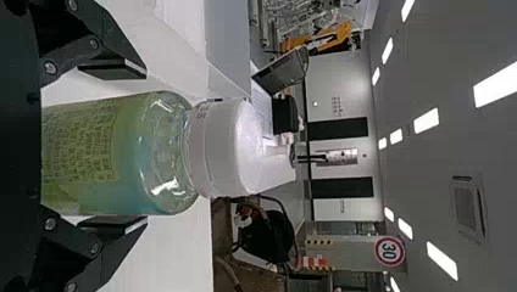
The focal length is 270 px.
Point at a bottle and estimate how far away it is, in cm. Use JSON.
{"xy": [122, 151], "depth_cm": 9.3}
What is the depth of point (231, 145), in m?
0.095
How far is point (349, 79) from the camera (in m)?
6.731
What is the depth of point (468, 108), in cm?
316.4
